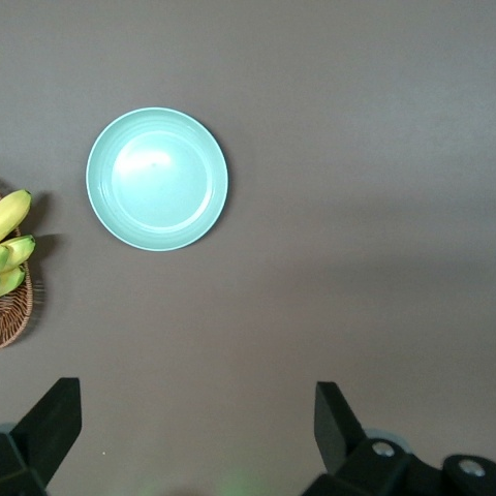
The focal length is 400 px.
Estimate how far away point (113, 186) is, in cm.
57.7
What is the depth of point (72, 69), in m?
0.551
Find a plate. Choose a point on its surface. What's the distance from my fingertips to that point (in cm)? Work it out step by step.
Where the fingertips would meet: pixel (198, 403), depth ≈ 16.4 cm
Plate: pixel (156, 165), depth ≈ 57.3 cm
Forward = object depth − fingertip depth = 57.3 − 16.4 = 40.9 cm
Right of the fingertips ≈ -8.5 cm
Down from the fingertips ≈ -18.6 cm
Total distance = √(forward² + right² + down²) = √(40.9² + (-8.5)² + (-18.6)²) = 45.7 cm
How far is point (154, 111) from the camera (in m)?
0.543
